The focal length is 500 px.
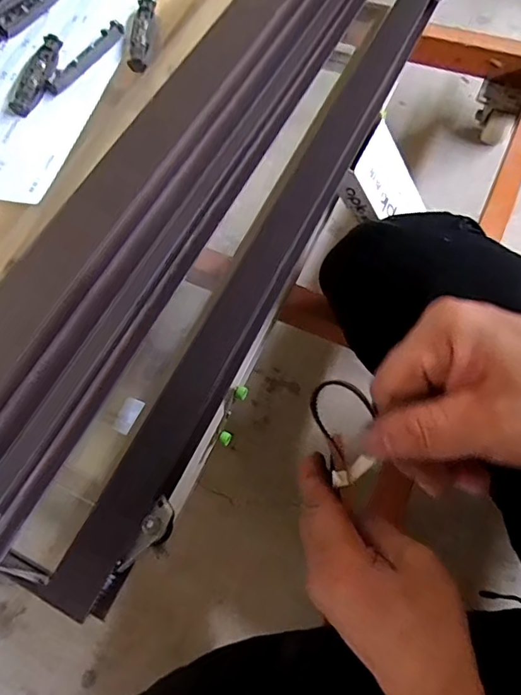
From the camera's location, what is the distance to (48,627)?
2.179 ft

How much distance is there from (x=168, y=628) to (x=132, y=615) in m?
0.053

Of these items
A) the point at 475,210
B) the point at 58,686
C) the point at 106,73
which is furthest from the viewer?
the point at 475,210

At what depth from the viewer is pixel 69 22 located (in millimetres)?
354

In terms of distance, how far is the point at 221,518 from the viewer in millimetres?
717

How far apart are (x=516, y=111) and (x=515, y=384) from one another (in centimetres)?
86.5

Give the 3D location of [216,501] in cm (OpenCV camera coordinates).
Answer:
(-6.3, 22.2, 72.5)

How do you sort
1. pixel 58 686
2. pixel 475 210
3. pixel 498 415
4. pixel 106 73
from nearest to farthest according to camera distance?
pixel 498 415, pixel 106 73, pixel 58 686, pixel 475 210

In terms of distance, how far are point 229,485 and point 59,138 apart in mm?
554

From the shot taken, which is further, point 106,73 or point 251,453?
point 251,453

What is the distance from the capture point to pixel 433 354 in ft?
0.747

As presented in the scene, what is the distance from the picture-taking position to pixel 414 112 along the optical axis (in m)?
1.089

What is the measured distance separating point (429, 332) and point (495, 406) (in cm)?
4.3

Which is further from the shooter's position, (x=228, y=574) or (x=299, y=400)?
(x=299, y=400)

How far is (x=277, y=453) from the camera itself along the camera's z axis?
30.23 inches

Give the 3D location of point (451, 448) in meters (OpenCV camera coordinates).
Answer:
(0.085, 0.044, 0.221)

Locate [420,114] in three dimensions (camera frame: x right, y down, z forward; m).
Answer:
(0.348, -0.507, 1.090)

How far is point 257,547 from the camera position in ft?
2.322

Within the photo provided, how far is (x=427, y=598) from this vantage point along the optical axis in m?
0.268

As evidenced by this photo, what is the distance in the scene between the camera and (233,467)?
751mm

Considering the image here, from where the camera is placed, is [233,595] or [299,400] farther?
[299,400]

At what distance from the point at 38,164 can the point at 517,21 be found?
1.339m

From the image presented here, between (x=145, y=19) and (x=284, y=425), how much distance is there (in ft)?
1.884
